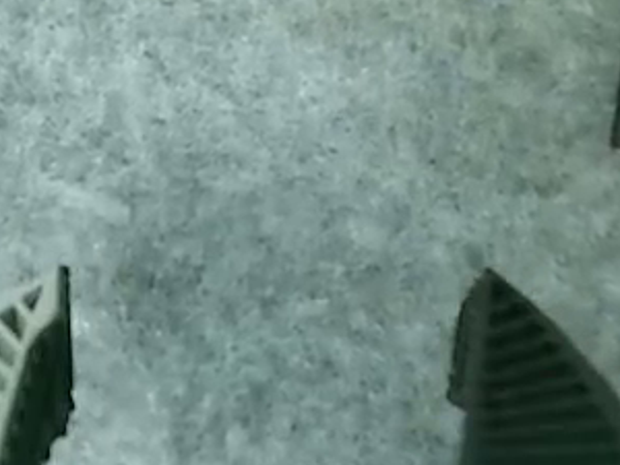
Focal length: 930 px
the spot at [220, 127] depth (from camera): 0.159 m
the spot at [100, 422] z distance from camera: 0.154 m
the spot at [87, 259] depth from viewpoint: 0.155 m
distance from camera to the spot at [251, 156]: 0.159 m
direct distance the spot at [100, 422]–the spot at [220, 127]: 0.053 m
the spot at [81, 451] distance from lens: 0.154 m
